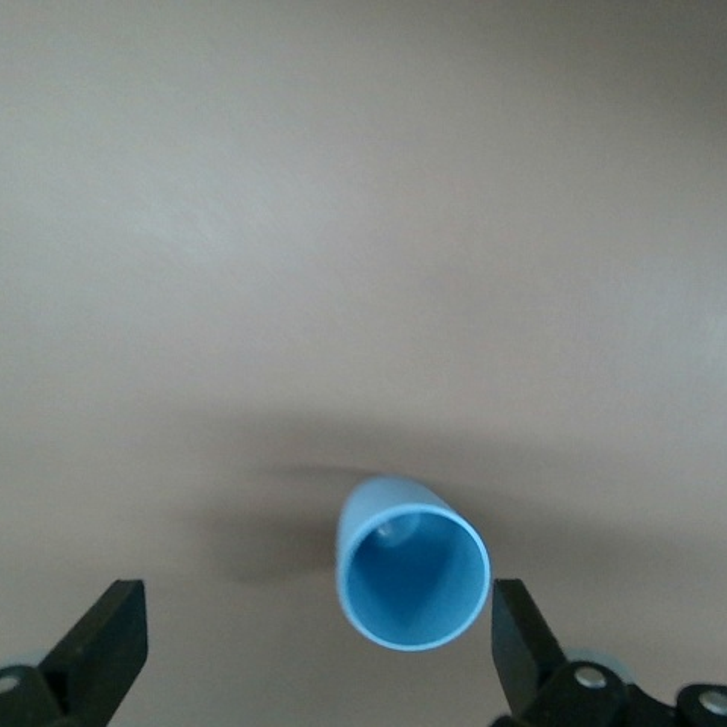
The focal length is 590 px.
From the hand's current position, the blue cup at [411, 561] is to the right.
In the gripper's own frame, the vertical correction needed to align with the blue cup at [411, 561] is 7.1 cm down.
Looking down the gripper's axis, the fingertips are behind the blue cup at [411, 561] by 18.8 cm.
